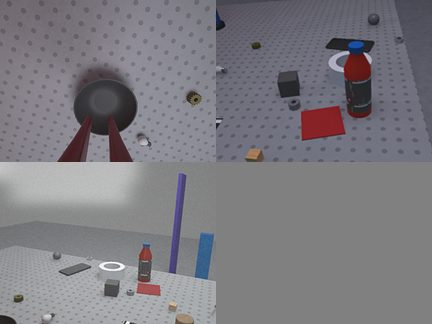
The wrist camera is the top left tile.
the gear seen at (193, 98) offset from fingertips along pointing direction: 13.2 centimetres
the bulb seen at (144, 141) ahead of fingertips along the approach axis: 12.8 centimetres
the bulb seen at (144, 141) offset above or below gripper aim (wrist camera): down: 15.1 centimetres
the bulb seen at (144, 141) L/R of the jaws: right
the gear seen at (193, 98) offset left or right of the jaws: right: 23.4 centimetres
